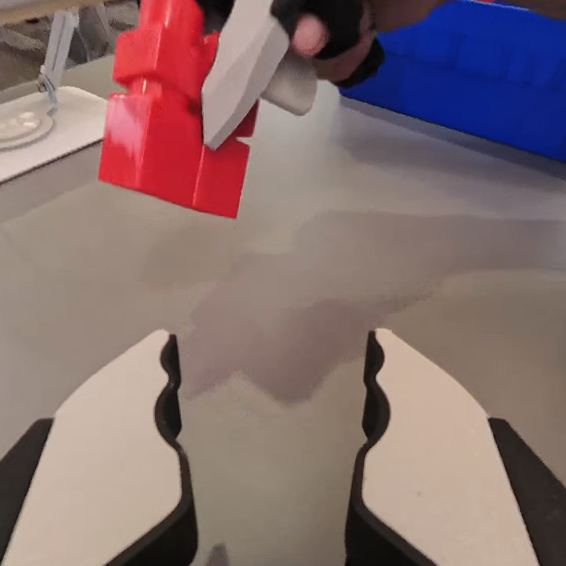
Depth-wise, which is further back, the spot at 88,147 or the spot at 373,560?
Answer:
the spot at 88,147
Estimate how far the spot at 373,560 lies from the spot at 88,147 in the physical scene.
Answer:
48.3 centimetres
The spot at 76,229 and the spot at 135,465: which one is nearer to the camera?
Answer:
the spot at 135,465
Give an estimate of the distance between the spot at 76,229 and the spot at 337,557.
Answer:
31.1 centimetres
